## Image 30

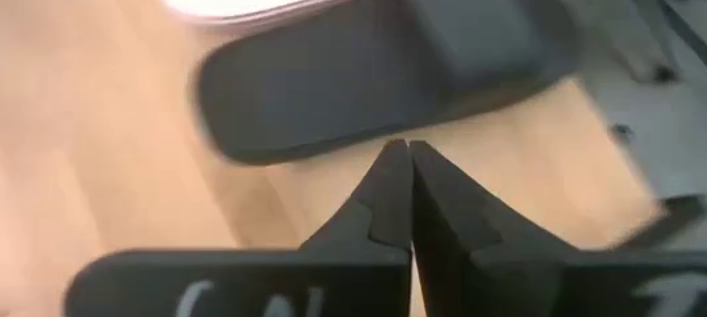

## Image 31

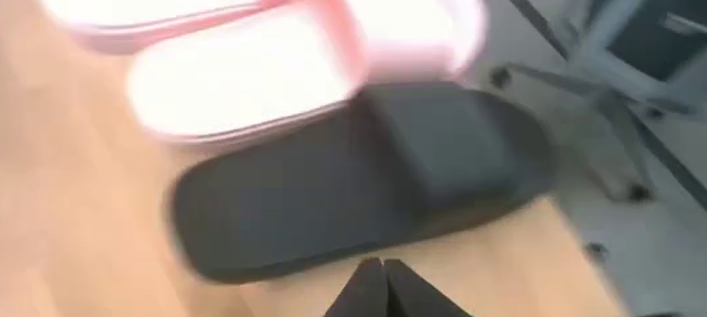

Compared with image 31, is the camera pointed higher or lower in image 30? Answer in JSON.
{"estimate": "lower"}
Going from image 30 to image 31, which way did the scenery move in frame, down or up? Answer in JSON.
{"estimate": "down"}
